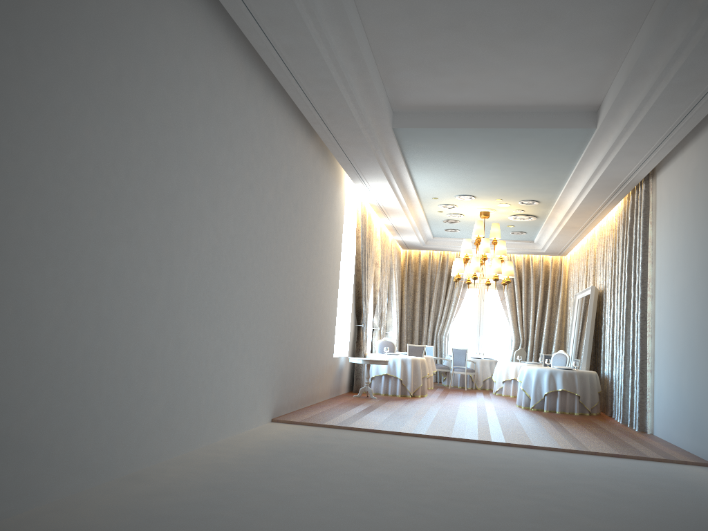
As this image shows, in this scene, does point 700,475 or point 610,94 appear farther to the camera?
point 610,94

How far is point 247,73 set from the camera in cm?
680

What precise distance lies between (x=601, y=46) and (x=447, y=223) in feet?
30.9

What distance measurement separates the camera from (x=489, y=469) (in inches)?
238

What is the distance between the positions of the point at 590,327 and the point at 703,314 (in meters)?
5.41

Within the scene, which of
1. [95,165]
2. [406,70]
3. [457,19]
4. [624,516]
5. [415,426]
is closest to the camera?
[95,165]

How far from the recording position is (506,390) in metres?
15.2

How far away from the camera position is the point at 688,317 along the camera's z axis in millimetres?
8188

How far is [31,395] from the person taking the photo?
3.70 metres

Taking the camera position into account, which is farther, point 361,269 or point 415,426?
point 361,269

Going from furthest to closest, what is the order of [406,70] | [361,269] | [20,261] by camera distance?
1. [361,269]
2. [406,70]
3. [20,261]

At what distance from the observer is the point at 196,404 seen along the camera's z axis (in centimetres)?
593

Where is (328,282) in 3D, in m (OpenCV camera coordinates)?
(-0.45, 0.30, 10.95)

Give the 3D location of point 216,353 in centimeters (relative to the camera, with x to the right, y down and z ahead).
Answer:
(-142, 91, 633)

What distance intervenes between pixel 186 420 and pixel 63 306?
2159 millimetres

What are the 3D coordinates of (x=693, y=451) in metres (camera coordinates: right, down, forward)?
(4.30, 2.35, 7.77)

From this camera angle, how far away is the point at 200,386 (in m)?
5.98

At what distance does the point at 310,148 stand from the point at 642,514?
6640 mm

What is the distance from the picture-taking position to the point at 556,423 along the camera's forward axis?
1006cm

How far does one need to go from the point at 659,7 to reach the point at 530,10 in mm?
1185

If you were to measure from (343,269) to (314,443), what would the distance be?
6694 millimetres

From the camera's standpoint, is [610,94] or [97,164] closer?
[97,164]

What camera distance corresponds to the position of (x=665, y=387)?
9012 millimetres
